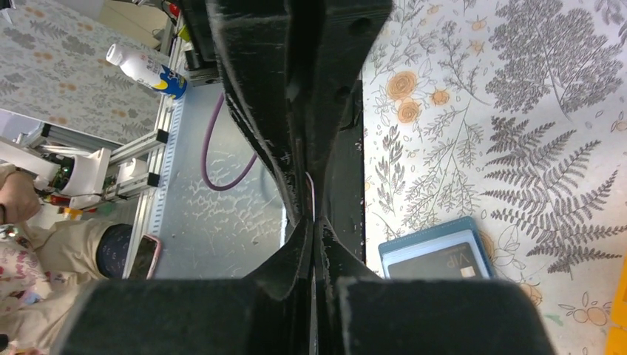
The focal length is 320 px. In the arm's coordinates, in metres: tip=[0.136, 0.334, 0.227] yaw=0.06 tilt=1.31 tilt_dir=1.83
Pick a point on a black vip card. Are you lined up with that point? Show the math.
Black vip card: pixel (449, 262)
Where the gripper would land if it went straight down: (444, 263)
Gap right in the picture ~ 0.005 m
Gap up in the picture ~ 0.000 m
Picture right, in the arm's axes = (cos(yaw), sin(yaw)) = (cos(0.06), sin(0.06)) = (0.998, 0.060)
Picture up, in the arm's axes = (-sin(yaw), cos(yaw)) = (-0.060, 0.998)
Move = gap right * picture right + gap up * picture up = 0.005 * (0.998, 0.060) + 0.000 * (-0.060, 0.998) = (0.005, 0.000) m
Target = tip + move = (0.136, 0.334) + (0.005, 0.000) = (0.141, 0.334) m
Length of the move = sqrt(0.005**2 + 0.000**2) = 0.005 m
Lined up (within 0.02 m)? 0.005 < 0.02, so yes
